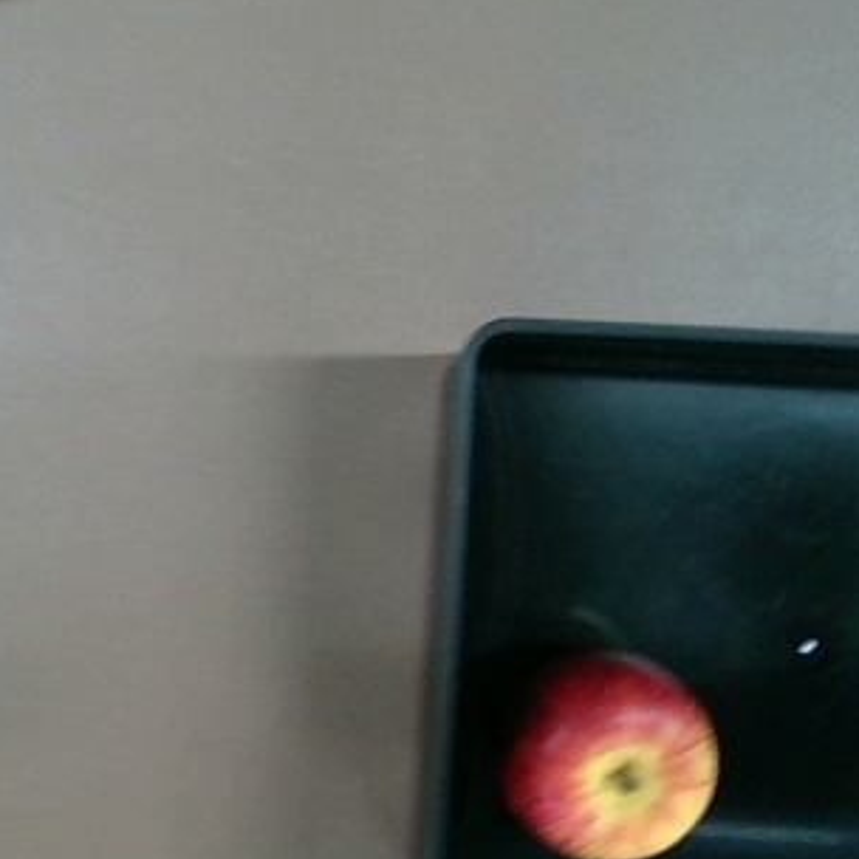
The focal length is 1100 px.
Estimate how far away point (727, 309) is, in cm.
41.6
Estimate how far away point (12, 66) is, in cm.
40.1
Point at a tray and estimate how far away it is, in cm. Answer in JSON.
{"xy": [705, 498], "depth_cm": 42.7}
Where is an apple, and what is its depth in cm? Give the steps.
Location: (611, 767)
Opposite edges: (524, 724), (710, 799)
Size in the image = √((710 − 524)² + (799 − 724)²) = 201 px
Physical size ≈ 7.0 cm
Depth = focal length × physical size ÷ size in the image = 1100 × 7.0 ÷ 201 = 38.3 cm
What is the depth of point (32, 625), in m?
0.435
